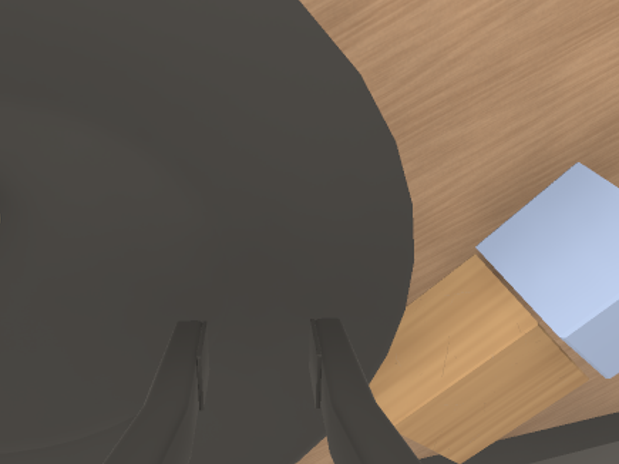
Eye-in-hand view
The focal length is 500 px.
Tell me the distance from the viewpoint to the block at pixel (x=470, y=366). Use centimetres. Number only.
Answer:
15.1
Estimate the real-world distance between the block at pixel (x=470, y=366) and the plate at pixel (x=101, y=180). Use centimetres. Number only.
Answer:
11.4
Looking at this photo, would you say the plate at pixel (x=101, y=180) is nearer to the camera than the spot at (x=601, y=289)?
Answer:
Yes.
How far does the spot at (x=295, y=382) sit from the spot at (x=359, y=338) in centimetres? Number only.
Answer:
2.7
